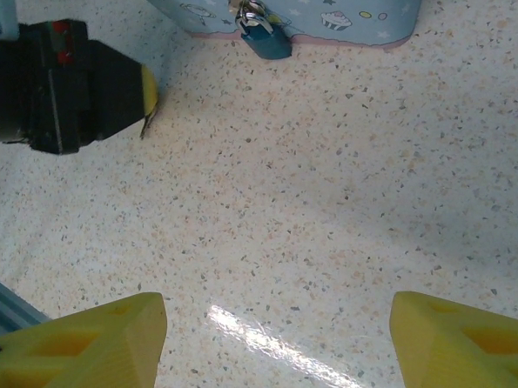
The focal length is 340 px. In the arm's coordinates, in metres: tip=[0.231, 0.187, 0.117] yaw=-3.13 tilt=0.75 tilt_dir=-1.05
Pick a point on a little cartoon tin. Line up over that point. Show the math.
Little cartoon tin: pixel (321, 7)
Going straight down, the gripper lands at: (356, 275)
Gap right in the picture ≈ -0.001 m
Gap up in the picture ≈ 0.136 m
Picture right, in the arm's axes = (cos(yaw), sin(yaw)) = (cos(-3.13), sin(-3.13)) = (-1.000, -0.012)
Picture up, in the arm's axes = (-sin(yaw), cos(yaw)) = (0.012, -1.000)
Move = gap right · picture right + gap up · picture up = -0.001 · (-1.000, -0.012) + 0.136 · (0.012, -1.000) = (0.003, -0.136) m
New position = tip + move = (0.231, 0.187) + (0.003, -0.136) = (0.234, 0.051) m
Length of the move = √(0.003² + (-0.136)²) = 0.136 m
Lined up to begin with (within 0.02 m)? 0.136 ≥ 0.02, so no
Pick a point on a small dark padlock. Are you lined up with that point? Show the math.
Small dark padlock: pixel (265, 37)
Going straight down, the gripper lands at: (356, 275)
Gap right in the picture ≈ -0.040 m
Gap up in the picture ≈ 0.138 m
Picture right, in the arm's axes = (cos(yaw), sin(yaw)) = (cos(-3.13), sin(-3.13)) = (-1.000, -0.012)
Picture up, in the arm's axes = (-sin(yaw), cos(yaw)) = (0.012, -1.000)
Move = gap right · picture right + gap up · picture up = -0.040 · (-1.000, -0.012) + 0.138 · (0.012, -1.000) = (0.042, -0.138) m
New position = tip + move = (0.231, 0.187) + (0.042, -0.138) = (0.273, 0.049) m
Length of the move = √(0.042² + (-0.138)²) = 0.144 m
Lined up (within 0.02 m)? 0.144 ≥ 0.02, so no
